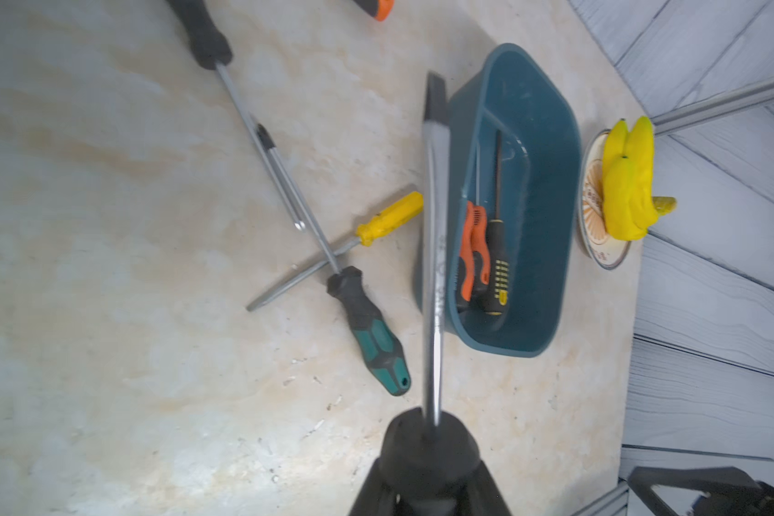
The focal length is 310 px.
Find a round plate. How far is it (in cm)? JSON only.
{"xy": [606, 249], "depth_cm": 50.9}
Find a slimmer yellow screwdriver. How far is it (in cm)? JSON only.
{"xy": [407, 207], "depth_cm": 26.0}
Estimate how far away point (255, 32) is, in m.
0.200
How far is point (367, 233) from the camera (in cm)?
24.0
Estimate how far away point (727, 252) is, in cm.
57.8
